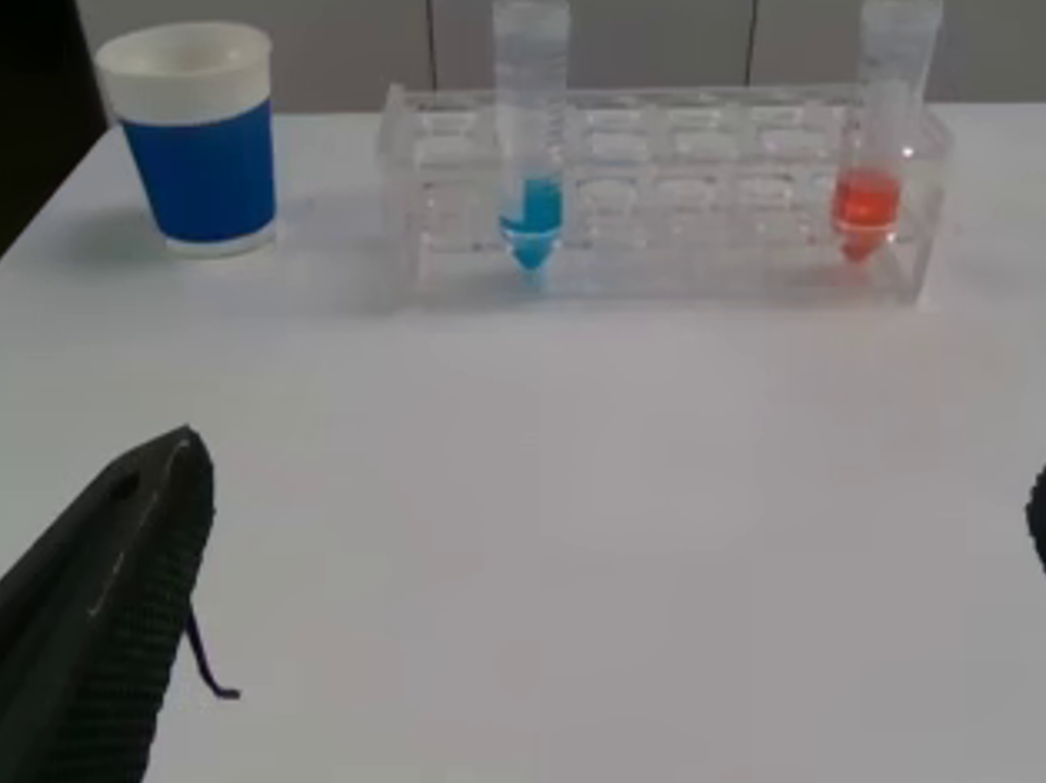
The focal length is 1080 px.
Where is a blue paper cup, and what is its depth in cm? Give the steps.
Position in the image: (188, 74)
Opposite edges: (181, 24), (191, 254)
Span in the image = √((191 − 181)² + (254 − 24)²) = 230 px
True span ≈ 10.7 cm
Distance = focal length × true span ÷ span in the image = 1080 × 10.7 ÷ 230 = 50.2 cm
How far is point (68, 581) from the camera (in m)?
0.09
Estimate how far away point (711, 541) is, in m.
0.36
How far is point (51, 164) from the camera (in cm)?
257.2
